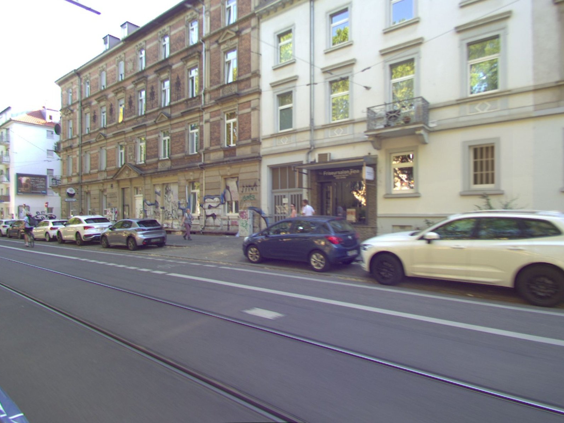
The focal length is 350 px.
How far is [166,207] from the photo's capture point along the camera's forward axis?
25.2 m

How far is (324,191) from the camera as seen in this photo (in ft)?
57.7

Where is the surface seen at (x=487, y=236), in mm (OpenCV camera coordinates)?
(4031, 483, 7108)

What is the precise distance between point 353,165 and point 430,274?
9.00 metres

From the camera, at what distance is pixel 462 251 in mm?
7192

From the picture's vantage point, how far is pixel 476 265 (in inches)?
278

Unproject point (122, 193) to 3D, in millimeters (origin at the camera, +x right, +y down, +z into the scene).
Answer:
(-13420, -1472, 28954)

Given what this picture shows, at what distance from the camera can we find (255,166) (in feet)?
63.5

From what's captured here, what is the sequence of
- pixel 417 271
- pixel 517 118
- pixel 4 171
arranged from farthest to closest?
pixel 4 171
pixel 517 118
pixel 417 271

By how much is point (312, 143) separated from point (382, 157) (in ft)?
11.4

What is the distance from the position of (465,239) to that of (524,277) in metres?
1.14

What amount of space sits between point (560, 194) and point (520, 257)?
6.99 meters

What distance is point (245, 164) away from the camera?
65.0ft

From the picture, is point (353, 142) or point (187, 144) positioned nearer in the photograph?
point (353, 142)

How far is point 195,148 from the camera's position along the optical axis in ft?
76.0

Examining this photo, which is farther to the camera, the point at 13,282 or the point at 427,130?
the point at 427,130

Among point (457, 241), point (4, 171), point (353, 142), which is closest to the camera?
point (457, 241)

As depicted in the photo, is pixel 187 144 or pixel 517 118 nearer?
pixel 517 118

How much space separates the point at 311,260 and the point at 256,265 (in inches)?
78.6

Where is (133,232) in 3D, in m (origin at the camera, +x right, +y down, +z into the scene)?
(-6.77, 0.95, 15.76)

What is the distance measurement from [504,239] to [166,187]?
22.4 m

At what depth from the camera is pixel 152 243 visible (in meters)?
16.1

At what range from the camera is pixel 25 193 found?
46976mm
